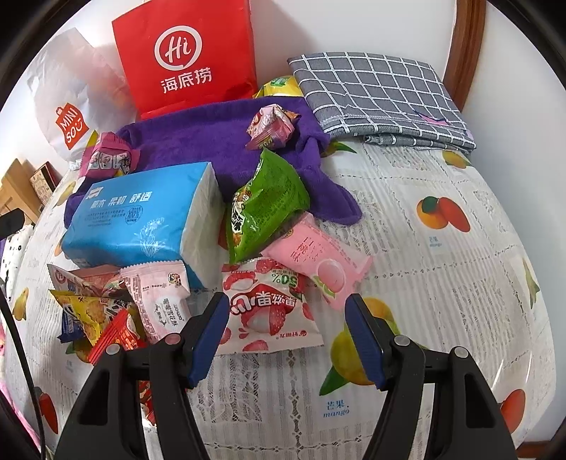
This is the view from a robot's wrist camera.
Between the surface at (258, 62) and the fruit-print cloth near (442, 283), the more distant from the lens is the surface at (258, 62).
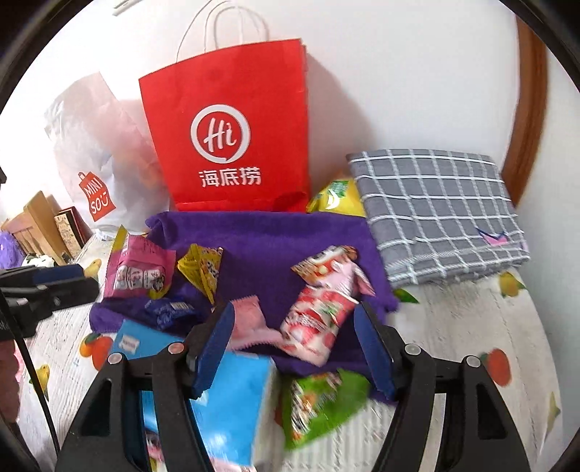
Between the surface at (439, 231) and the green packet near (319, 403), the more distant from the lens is the surface at (439, 231).
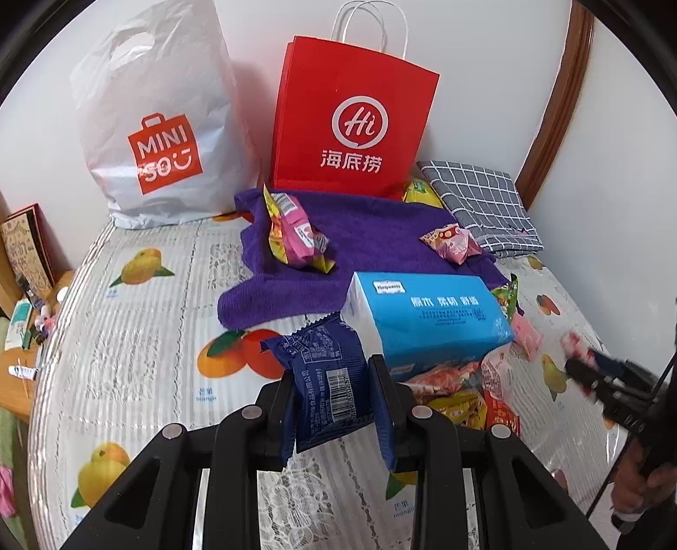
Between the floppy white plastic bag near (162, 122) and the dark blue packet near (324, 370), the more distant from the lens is the floppy white plastic bag.
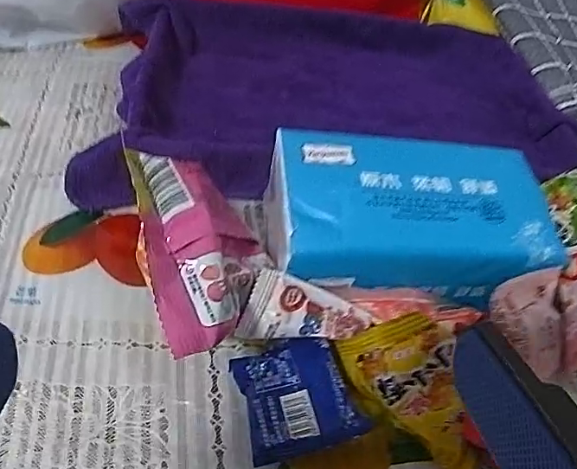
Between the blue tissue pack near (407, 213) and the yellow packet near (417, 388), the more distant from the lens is the blue tissue pack.
